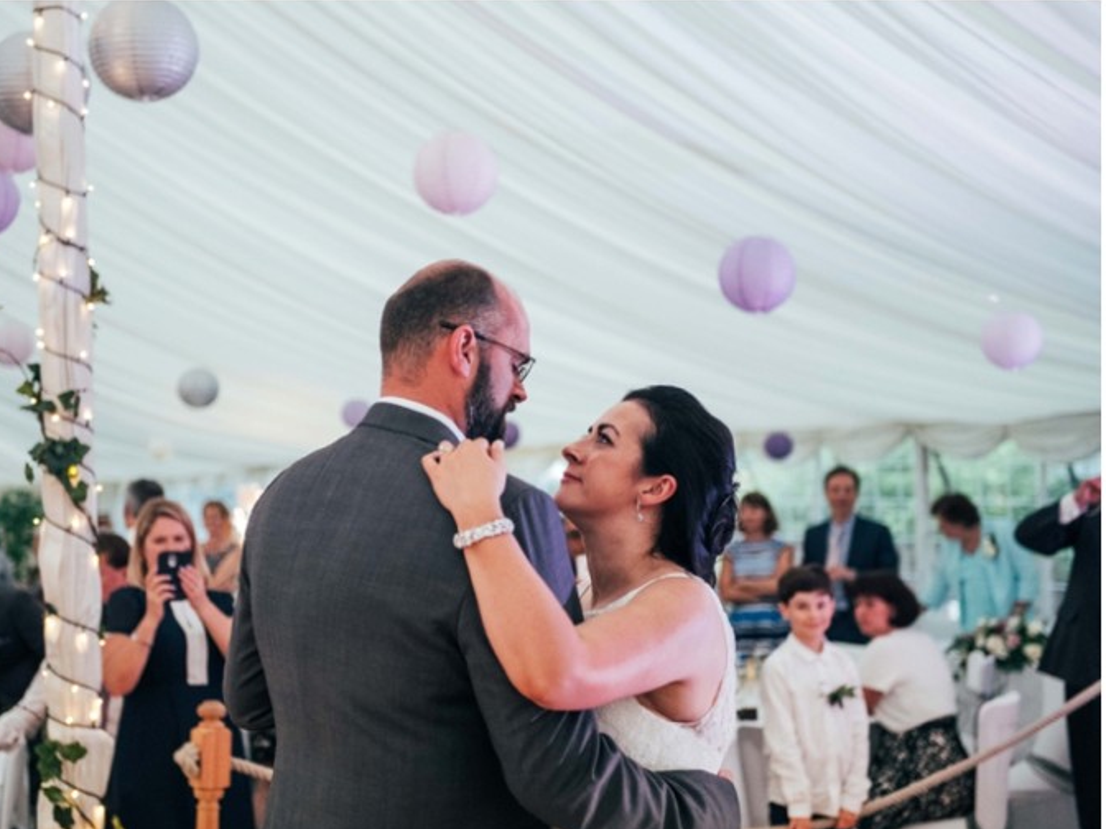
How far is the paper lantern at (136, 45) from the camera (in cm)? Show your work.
Endpoints: (88, 49), (198, 49)
True span ≈ 31.0 cm
Span in pixels = 198 − 88 = 110 px
Focal length ≈ 1570 px
Depth = focal length × true span ÷ span in pixels = 1570 × 31.0 ÷ 110 = 442.5 cm
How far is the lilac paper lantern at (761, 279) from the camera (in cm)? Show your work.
Endpoints: (717, 274), (796, 274)
True span ≈ 30.5 cm
Span in pixels = 796 − 717 = 79 px
Depth = focal length × true span ÷ span in pixels = 1570 × 30.5 ÷ 79 = 606.1 cm
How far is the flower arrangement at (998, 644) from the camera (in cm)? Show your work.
Endpoints: (950, 644), (1046, 644)
True span ≈ 38.9 cm
Span in pixels = 1046 − 950 = 96 px
Depth = focal length × true span ÷ span in pixels = 1570 × 38.9 ÷ 96 = 636.2 cm
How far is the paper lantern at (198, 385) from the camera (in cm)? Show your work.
Endpoints: (176, 388), (220, 388)
True span ≈ 28.5 cm
Span in pixels = 220 − 176 = 44 px
Depth = focal length × true span ÷ span in pixels = 1570 × 28.5 ÷ 44 = 1016.9 cm
